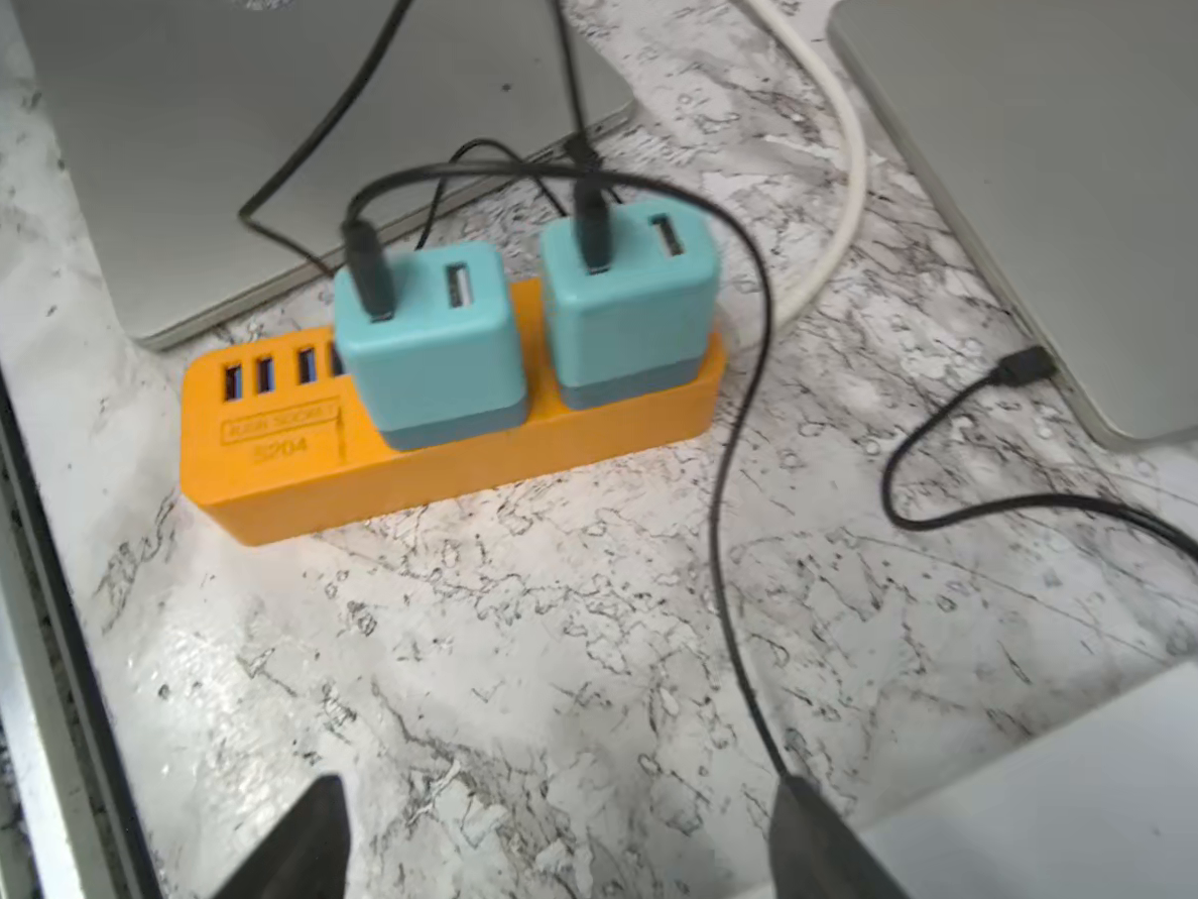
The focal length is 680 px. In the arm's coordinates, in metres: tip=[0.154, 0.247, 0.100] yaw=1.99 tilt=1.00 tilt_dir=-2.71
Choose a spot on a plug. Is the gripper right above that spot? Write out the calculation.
Plug: pixel (628, 317)
Going straight down, the gripper lands at: (572, 847)
Offset right in the picture ~ 0.014 m
Offset up in the picture ~ 0.102 m
Picture right, in the arm's axes = (cos(yaw), sin(yaw)) = (cos(1.99), sin(1.99)) = (-0.407, 0.913)
Picture up, in the arm's axes = (-sin(yaw), cos(yaw)) = (-0.913, -0.407)
Move = offset right * picture right + offset up * picture up = 0.014 * (-0.407, 0.913) + 0.102 * (-0.913, -0.407) = (-0.099, -0.029) m
Goal = tip + move = (0.154, 0.247) + (-0.099, -0.029) = (0.055, 0.218) m
Distance to move = sqrt((-0.099)**2 + (-0.029)**2) = 0.103 m
Lined up (within 0.02 m)? 0.103 >= 0.02, so no
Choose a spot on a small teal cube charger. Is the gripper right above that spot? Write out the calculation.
Small teal cube charger: pixel (434, 363)
Going straight down, the gripper lands at: (572, 847)
Offset right in the picture ~ -0.033 m
Offset up in the picture ~ 0.091 m
Picture right, in the arm's axes = (cos(yaw), sin(yaw)) = (cos(1.99), sin(1.99)) = (-0.407, 0.913)
Picture up, in the arm's axes = (-sin(yaw), cos(yaw)) = (-0.913, -0.407)
Move = offset right * picture right + offset up * picture up = -0.033 * (-0.407, 0.913) + 0.091 * (-0.913, -0.407) = (-0.070, -0.067) m
Goal = tip + move = (0.154, 0.247) + (-0.070, -0.067) = (0.084, 0.180) m
Distance to move = sqrt((-0.070)**2 + (-0.067)**2) = 0.097 m
Lined up (within 0.02 m)? 0.097 >= 0.02, so no
